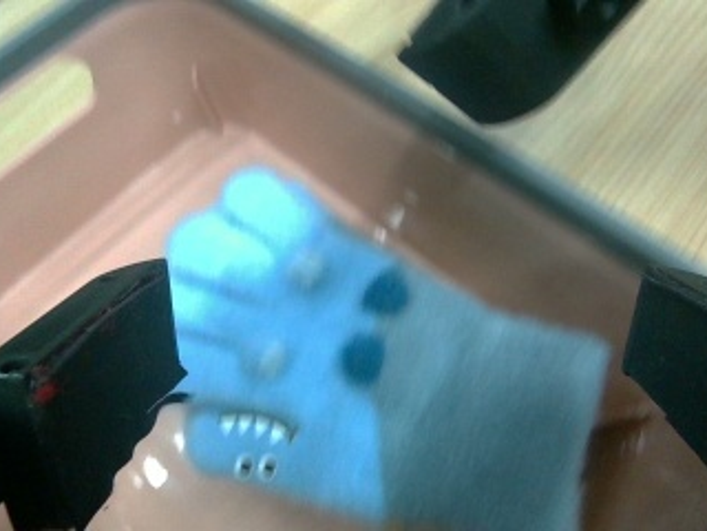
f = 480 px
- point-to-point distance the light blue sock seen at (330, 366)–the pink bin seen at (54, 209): 175 mm
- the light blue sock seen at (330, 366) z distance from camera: 137 mm
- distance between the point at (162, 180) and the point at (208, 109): 45 mm
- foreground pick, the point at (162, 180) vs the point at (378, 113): The point at (378, 113)
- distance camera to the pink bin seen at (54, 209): 230 mm
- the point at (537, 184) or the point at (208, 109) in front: The point at (537, 184)
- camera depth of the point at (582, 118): 243 mm
